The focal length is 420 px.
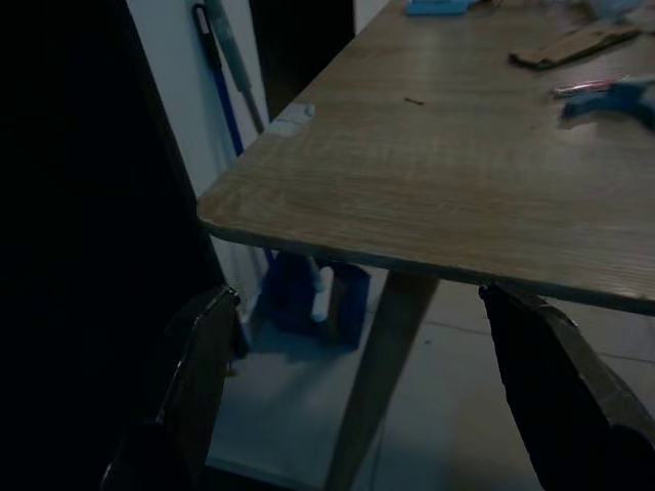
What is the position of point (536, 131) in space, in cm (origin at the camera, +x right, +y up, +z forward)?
(13.9, 7.6, 28.4)

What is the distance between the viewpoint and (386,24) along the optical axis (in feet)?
1.770

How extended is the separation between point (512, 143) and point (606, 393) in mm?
237

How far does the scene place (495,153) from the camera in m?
0.264

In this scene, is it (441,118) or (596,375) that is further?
(441,118)

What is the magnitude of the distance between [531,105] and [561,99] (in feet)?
0.087

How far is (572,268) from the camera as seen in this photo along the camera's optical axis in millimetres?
184

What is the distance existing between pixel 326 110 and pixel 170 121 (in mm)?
415

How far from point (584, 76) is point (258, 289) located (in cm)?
82.0

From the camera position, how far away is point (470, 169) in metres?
0.252

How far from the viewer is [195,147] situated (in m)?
0.726

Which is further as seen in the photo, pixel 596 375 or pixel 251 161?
pixel 251 161

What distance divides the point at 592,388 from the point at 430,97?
1.018 ft

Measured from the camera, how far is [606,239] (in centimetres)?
19.7

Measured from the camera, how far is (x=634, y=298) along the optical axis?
0.174 metres

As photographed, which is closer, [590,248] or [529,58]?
[590,248]

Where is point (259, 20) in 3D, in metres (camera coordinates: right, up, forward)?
(-0.160, 0.494, 0.931)

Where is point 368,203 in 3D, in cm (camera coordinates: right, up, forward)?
(2.1, 2.2, 23.1)

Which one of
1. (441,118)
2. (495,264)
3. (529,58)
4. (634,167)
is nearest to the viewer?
(495,264)

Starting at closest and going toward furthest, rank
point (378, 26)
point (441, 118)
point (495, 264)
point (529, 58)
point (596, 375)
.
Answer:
1. point (596, 375)
2. point (495, 264)
3. point (441, 118)
4. point (529, 58)
5. point (378, 26)

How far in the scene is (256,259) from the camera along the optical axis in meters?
0.999

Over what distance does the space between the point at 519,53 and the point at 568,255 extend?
0.296 meters

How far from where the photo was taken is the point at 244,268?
0.942m
